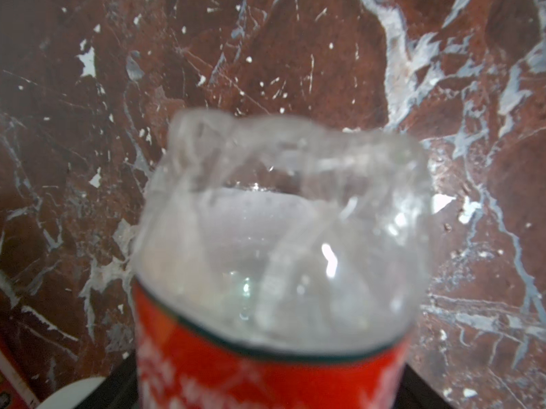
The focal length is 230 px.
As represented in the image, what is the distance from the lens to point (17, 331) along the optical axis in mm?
119

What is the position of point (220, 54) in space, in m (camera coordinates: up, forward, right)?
(0.060, 0.096, -0.023)

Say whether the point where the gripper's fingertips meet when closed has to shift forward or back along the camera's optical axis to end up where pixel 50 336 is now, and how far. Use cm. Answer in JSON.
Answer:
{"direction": "forward", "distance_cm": 2.4}

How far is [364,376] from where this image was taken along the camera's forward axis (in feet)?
0.278

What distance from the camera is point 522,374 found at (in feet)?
0.334

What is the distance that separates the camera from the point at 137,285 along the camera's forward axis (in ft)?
0.363

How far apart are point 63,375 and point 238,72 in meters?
0.173

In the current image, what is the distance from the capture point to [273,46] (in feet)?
0.311

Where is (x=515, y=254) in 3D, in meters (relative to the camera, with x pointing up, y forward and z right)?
(-0.019, 0.097, 0.097)

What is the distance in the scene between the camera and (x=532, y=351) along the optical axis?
10.1cm

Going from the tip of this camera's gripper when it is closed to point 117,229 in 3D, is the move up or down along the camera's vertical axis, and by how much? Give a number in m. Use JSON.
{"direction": "up", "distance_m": 0.039}

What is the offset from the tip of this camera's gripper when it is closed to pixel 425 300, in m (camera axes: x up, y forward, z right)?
(0.012, 0.007, 0.070)

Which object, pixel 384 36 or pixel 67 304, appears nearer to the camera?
pixel 384 36

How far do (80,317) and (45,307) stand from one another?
0.021 metres

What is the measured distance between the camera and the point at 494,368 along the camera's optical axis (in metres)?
0.102

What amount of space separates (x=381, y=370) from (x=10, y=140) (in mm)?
185

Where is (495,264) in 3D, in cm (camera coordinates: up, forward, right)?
(-2.3, 9.8, 9.0)

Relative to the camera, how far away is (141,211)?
107 mm

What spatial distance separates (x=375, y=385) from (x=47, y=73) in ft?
0.608

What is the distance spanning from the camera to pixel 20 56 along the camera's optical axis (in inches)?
4.04

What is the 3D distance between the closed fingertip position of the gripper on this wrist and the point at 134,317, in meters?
0.067

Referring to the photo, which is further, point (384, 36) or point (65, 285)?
point (65, 285)

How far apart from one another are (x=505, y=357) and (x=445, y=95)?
10.5 centimetres

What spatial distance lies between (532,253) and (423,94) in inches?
2.90
